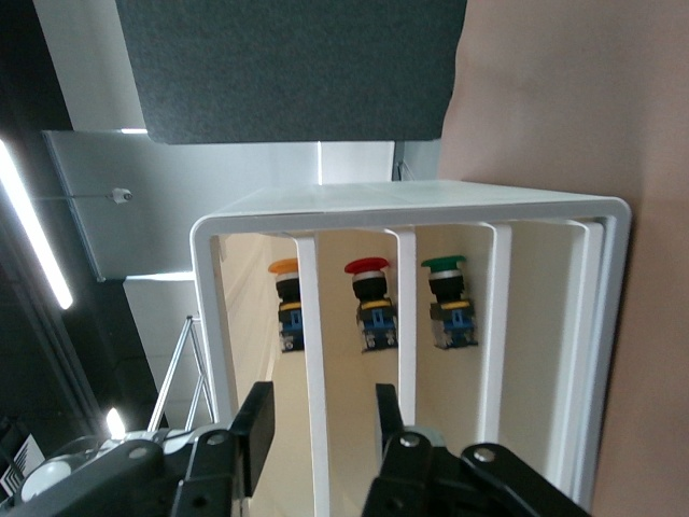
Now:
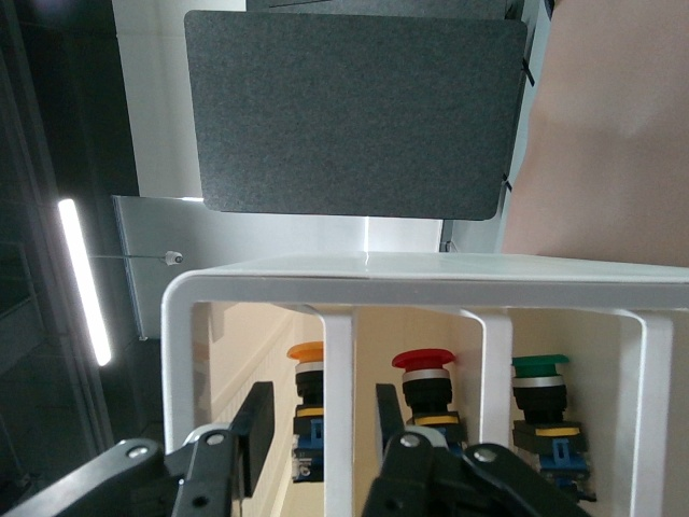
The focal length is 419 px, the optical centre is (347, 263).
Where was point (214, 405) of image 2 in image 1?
[227, 303]
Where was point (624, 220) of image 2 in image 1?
[518, 152]
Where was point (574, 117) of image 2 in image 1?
[488, 62]
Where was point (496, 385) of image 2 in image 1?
[408, 278]
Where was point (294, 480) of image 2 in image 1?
[282, 351]
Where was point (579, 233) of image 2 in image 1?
[490, 162]
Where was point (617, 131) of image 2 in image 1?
[515, 79]
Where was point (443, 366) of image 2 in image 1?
[380, 269]
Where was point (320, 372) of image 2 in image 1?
[294, 280]
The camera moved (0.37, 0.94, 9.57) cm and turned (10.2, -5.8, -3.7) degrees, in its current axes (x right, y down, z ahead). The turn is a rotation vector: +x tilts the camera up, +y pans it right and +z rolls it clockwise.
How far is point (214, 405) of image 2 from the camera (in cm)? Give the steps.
Same point in image 1: (227, 303)
Lens distortion: small
With the camera's turn undone = (227, 303) rotated by (-10.2, 5.8, 3.7) degrees = (264, 372)
Shift in x = 264 - 214 = 50 px
Pixels from centre = 264 - 347 = -83 px
Depth = (focal length * move right - pixels from centre * move ahead) / shift = (419 * 0.37 - (-83) * 9.57) / 50 = (155.03 - (-794.31)) / 50 = 949.34 / 50 = 19.0 cm
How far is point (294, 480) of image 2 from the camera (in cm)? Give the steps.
Same point in image 1: (282, 351)
Lens distortion: small
With the camera's turn undone = (282, 351) rotated by (-10.2, 5.8, 3.7) degrees = (314, 428)
Shift in y = 428 - 480 = -52 px
Pixels from centre = 428 - 263 = 165 px
Depth = (focal length * move down - pixels from centre * move ahead) / shift = (419 * 0.94 - 165 * 9.57) / (-52) = (393.86 - 1579.05) / (-52) = -1185.19 / (-52) = 22.8 cm
